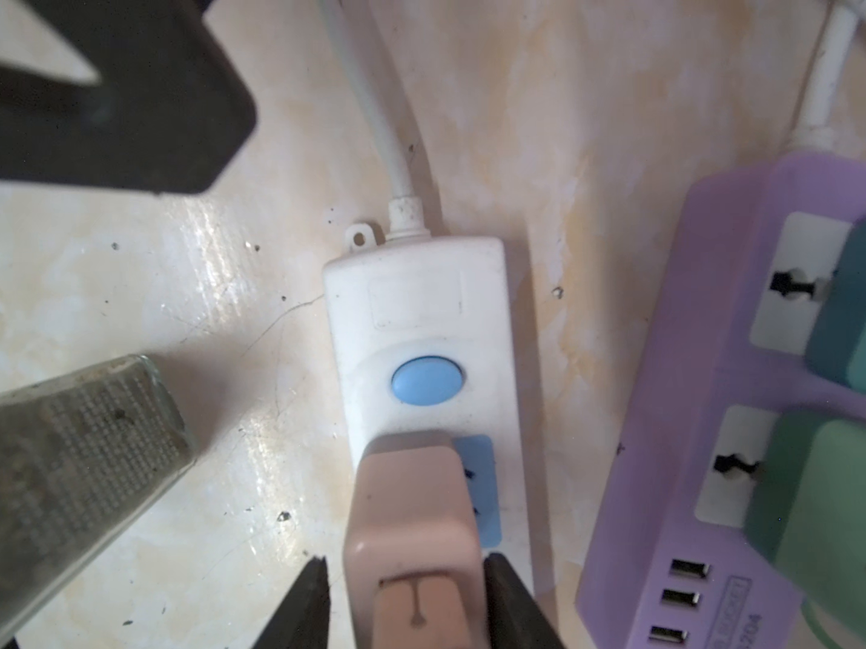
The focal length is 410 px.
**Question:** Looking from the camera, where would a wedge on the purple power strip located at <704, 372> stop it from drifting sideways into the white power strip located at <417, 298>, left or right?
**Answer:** left

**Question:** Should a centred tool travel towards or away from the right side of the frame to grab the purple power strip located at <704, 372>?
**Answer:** towards

